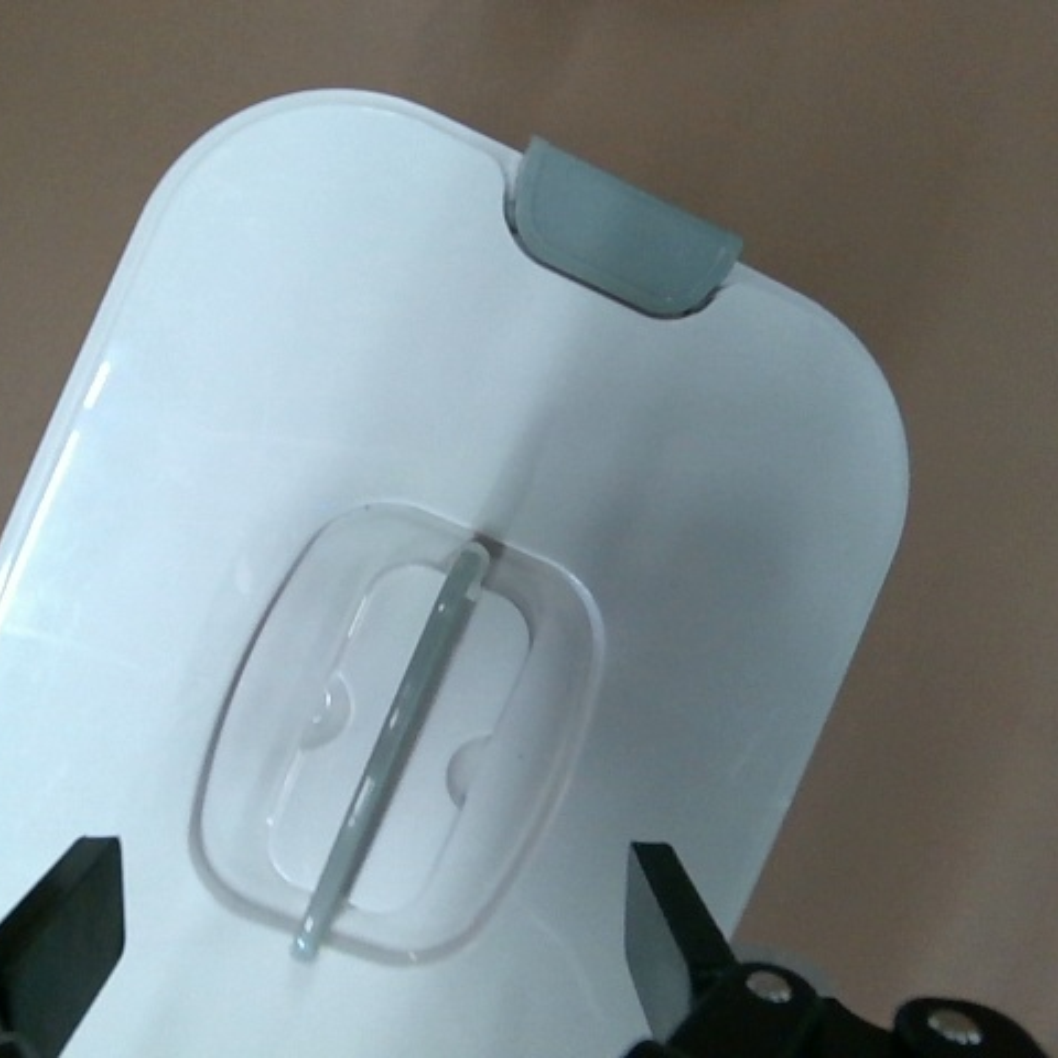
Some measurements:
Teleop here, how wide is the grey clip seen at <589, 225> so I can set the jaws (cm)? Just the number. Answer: 2.9
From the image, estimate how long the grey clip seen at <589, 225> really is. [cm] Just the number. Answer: 6.3
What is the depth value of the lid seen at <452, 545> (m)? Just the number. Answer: 0.244
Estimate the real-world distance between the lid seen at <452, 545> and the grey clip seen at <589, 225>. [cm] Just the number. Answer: 9.6
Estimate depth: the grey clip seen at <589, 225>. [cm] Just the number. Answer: 23.5
